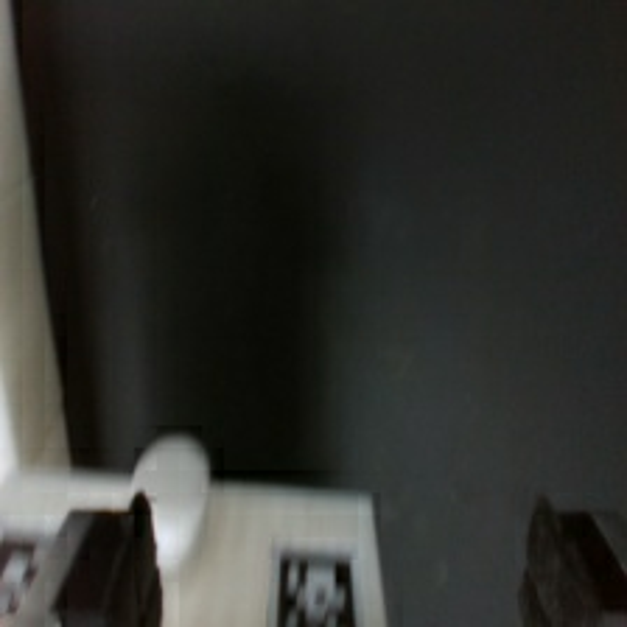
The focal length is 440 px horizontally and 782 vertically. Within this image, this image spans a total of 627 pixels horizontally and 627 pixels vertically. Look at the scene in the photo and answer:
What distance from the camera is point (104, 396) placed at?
180mm

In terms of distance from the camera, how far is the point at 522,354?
180 mm

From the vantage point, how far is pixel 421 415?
0.611ft

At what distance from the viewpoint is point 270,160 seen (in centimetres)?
15.9

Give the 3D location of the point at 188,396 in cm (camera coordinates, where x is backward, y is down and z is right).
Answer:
(-18.1, 2.0, -5.3)

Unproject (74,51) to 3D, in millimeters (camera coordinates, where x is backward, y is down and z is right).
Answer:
(-150, -49, -82)

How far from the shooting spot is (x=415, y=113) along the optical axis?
0.157m

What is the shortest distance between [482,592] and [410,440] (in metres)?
0.062

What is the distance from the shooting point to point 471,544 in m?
0.203

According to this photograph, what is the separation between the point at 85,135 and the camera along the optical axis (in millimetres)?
156

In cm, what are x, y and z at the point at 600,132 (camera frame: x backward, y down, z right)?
(-16.0, -3.6, 10.2)

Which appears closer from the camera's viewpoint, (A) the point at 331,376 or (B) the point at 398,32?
(B) the point at 398,32

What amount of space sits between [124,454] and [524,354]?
0.549ft

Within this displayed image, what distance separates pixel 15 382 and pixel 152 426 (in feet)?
0.161

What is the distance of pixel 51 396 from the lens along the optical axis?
0.568ft

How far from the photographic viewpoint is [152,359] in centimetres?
17.7

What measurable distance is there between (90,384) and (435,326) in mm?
139

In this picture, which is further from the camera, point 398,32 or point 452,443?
point 452,443

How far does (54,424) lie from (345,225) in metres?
0.122

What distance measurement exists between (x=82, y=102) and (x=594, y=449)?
0.716 feet

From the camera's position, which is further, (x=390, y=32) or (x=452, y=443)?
(x=452, y=443)
